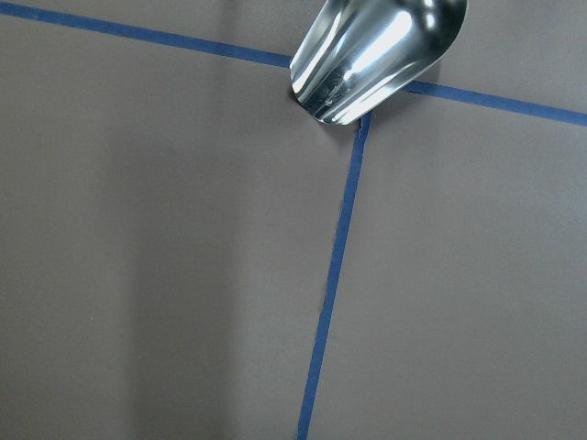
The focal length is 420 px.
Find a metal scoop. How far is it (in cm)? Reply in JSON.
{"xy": [363, 48], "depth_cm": 33.6}
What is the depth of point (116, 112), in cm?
36.0
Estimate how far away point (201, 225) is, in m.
0.368
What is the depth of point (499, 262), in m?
0.372
